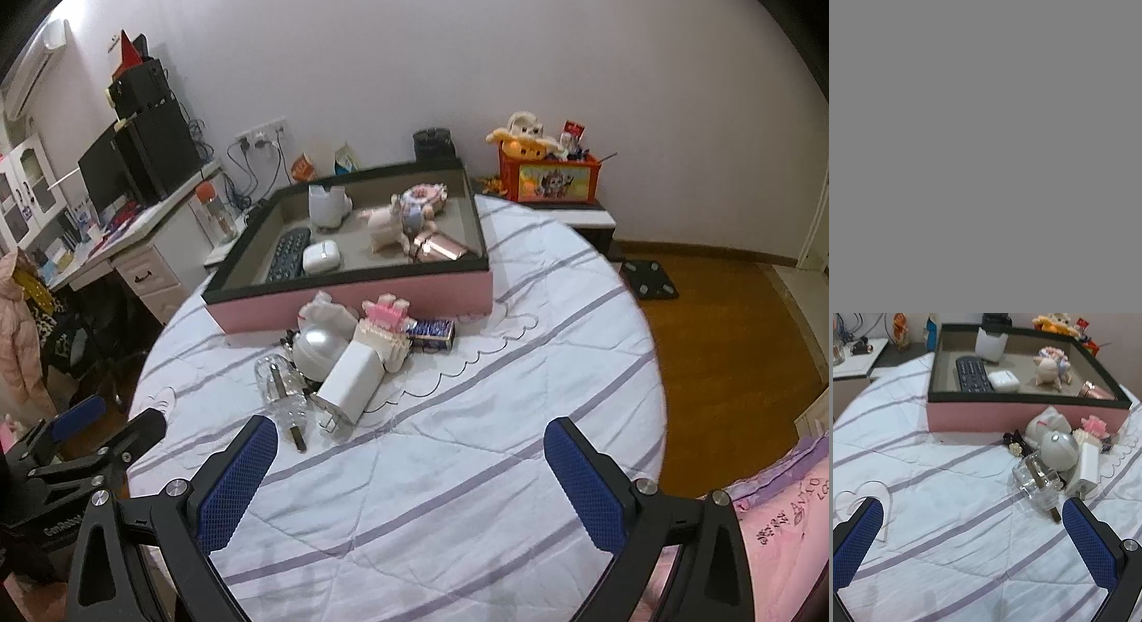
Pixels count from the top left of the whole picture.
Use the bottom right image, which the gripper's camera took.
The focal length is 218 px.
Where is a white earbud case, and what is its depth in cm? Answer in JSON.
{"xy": [1003, 380], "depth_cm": 30.9}
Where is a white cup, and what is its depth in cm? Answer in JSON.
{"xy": [990, 346], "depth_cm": 35.7}
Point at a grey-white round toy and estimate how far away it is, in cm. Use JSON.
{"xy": [1059, 448], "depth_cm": 20.4}
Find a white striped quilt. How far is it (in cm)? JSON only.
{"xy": [958, 543], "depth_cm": 17.5}
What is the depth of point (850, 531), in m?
0.07
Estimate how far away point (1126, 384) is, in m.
1.39
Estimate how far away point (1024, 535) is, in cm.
18.3
